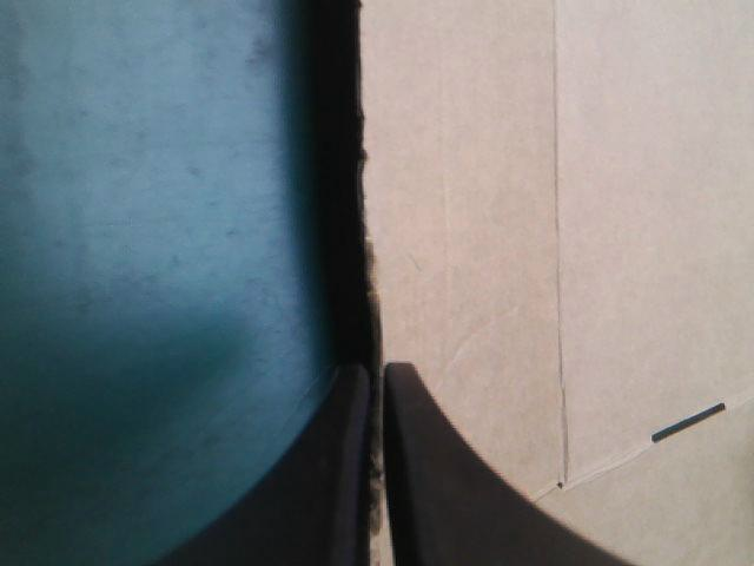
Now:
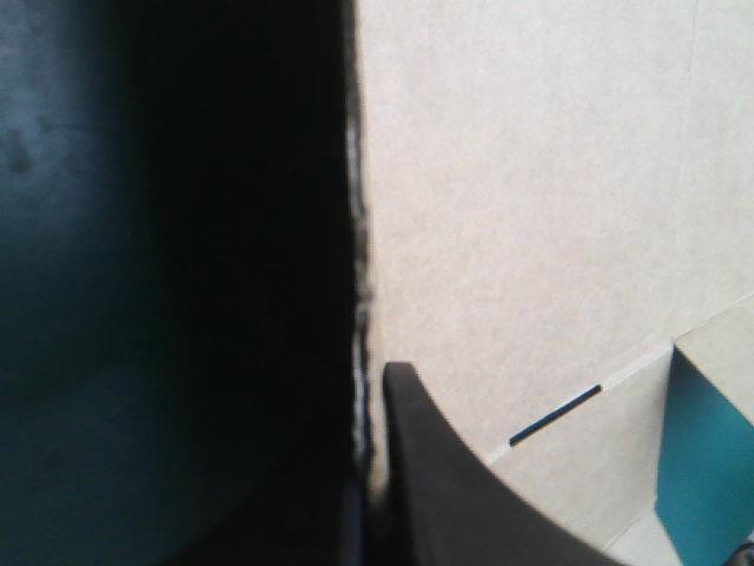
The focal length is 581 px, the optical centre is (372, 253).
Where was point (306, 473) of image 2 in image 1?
on the gripper
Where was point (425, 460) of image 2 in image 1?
on the gripper
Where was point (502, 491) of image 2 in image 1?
on the gripper
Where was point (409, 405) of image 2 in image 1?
on the gripper
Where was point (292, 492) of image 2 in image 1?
on the gripper
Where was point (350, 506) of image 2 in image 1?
on the gripper
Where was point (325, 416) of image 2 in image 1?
on the gripper
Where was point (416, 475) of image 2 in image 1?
on the gripper
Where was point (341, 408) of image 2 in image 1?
on the gripper
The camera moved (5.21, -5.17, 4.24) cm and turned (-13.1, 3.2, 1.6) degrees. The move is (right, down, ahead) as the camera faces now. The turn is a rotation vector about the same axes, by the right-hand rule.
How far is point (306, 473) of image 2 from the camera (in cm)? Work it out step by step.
Match in image 1: it moves with the camera, so can't triangulate
Depth ≈ 7.8 cm
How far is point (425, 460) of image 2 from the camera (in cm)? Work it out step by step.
Match in image 1: it moves with the camera, so can't triangulate
Depth ≈ 8.1 cm
